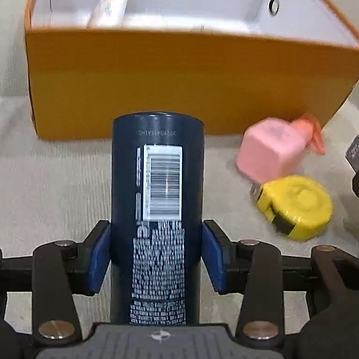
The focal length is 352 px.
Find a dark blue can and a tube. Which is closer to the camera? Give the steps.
Dark blue can: at (157, 207), depth ≈ 12.7 cm
Tube: at (111, 0), depth ≈ 33.9 cm
Comparison: 12.7 < 33.9
Closer to the camera: dark blue can
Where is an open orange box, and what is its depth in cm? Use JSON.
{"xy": [185, 77], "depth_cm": 24.8}
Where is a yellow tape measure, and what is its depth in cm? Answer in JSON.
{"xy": [295, 204], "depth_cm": 23.2}
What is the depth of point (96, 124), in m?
0.27
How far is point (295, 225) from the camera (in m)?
0.22
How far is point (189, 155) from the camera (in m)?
0.13
